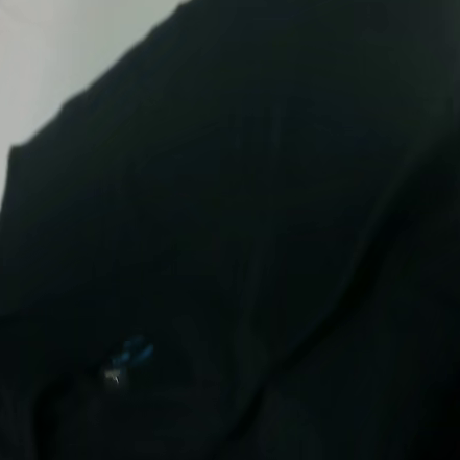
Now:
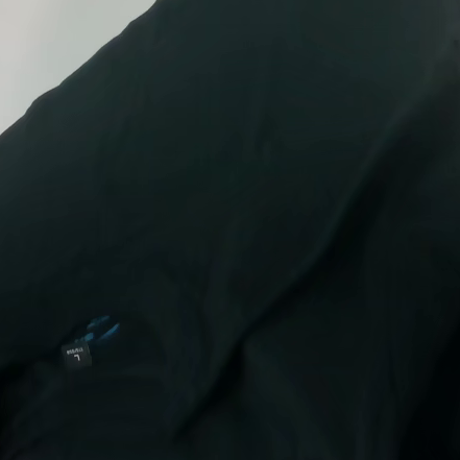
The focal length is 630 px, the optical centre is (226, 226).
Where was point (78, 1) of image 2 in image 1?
[104, 3]
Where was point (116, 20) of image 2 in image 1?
[148, 24]
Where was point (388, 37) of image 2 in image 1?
out of view
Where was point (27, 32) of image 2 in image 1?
[52, 37]
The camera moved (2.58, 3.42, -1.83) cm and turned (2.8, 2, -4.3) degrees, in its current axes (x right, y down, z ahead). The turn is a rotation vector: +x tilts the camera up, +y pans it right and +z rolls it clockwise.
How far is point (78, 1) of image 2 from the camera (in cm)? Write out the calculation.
Same point in image 1: (104, 3)
Lens distortion: small
Corrected for the turn = (104, 3) rotated by (-2.8, -2, 4.3) degrees = (99, 26)
Shift in y = 26 − 1 = 25 px
Pixels from centre = 26 − 226 = -200 px
Depth = (focal length × move down − pixels from centre × move ahead) ÷ shift = (630 × 3.42 − (-200) × (-1.83)) ÷ 25 = (2154.6 − 366) ÷ 25 = 1788.6 ÷ 25 = 71.5 cm
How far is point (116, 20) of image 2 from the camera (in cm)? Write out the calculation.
Same point in image 1: (148, 24)
Lens distortion: small
Corrected for the turn = (148, 24) rotated by (-2.8, -2, 4.3) degrees = (141, 51)
Shift in y = 51 − 20 = 31 px
Pixels from centre = 51 − 226 = -175 px
Depth = (focal length × move down − pixels from centre × move ahead) ÷ shift = (630 × 3.42 − (-175) × (-1.83)) ÷ 31 = (2154.6 − 320.25) ÷ 31 = 1834.35 ÷ 31 = 59.2 cm
